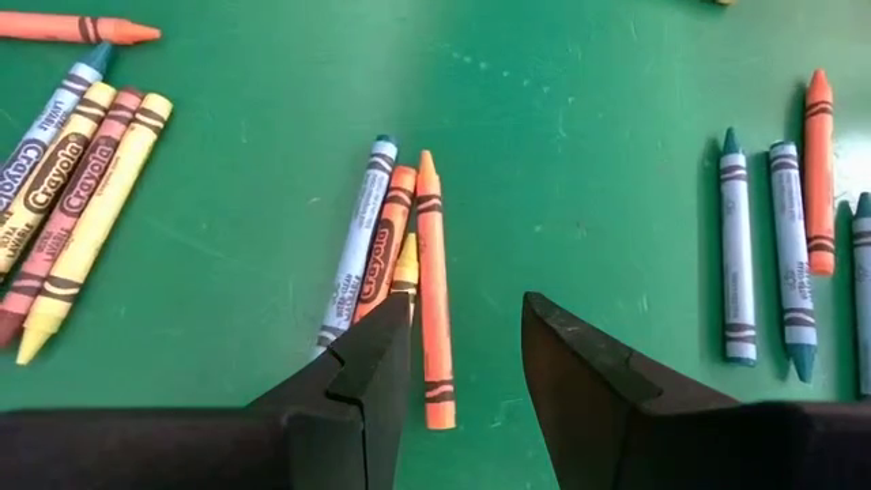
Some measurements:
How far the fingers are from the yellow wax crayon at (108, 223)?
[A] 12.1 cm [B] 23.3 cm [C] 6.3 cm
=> [A]
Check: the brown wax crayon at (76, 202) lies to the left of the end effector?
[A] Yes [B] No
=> [A]
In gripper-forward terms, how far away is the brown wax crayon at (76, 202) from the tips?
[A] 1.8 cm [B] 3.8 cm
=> [B]
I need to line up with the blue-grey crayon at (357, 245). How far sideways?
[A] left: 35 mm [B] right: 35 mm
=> [A]
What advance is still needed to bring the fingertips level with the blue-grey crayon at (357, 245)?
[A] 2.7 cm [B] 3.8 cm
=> [B]
